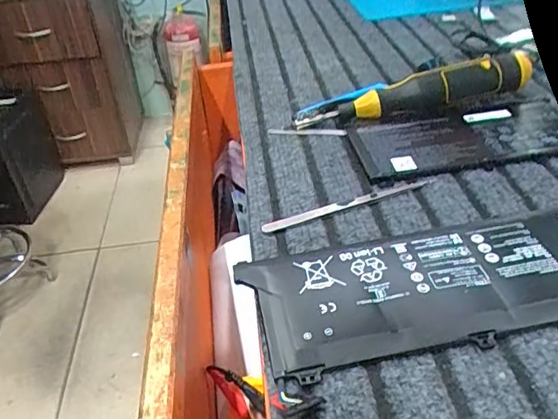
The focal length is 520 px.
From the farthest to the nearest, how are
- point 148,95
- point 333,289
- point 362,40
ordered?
point 148,95 > point 362,40 > point 333,289

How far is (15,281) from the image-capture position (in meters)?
1.56

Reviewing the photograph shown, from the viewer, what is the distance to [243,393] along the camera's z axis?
37.2 centimetres

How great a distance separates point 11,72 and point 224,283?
1.84 m

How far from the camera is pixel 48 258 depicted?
5.340ft

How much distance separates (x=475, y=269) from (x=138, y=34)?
6.385ft

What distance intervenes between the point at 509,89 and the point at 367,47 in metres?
0.22

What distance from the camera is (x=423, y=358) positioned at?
0.891ft

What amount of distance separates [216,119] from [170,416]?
52.5cm

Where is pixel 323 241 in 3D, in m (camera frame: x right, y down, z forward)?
(0.031, 0.022, 0.356)

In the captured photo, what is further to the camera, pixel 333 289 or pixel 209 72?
pixel 209 72

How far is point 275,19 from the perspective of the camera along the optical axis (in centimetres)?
75.8

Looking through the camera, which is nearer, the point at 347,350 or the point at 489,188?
the point at 347,350

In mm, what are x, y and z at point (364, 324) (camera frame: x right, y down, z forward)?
(47, 63, 286)

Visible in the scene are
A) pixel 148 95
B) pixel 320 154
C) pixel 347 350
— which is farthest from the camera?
pixel 148 95

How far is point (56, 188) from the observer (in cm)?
201.5

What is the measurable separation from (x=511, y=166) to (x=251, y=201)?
0.20 metres

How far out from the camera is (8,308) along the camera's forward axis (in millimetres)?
1502

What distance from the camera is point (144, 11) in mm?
2066

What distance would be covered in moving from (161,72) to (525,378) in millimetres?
2073

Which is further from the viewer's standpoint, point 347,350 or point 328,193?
point 328,193

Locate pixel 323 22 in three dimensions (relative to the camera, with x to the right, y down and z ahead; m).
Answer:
(0.064, -0.269, 0.749)

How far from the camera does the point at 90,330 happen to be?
1.36 m
